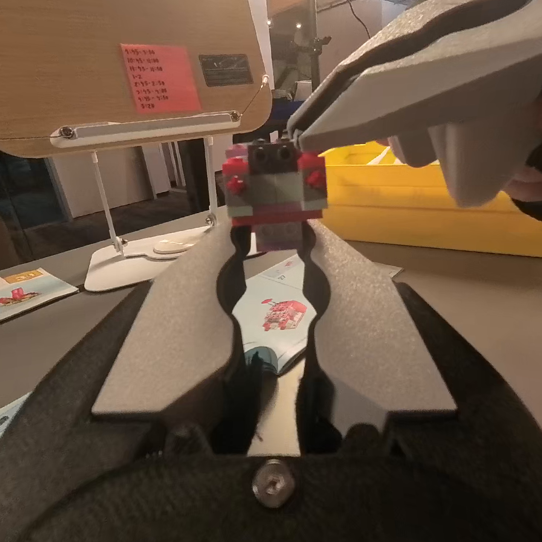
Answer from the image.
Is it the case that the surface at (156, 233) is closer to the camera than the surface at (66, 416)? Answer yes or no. no
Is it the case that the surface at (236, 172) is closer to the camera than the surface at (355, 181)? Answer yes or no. yes
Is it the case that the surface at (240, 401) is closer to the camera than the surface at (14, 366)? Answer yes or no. yes
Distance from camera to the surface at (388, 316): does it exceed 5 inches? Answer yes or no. no
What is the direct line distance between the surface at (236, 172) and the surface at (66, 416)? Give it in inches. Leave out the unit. 2.9
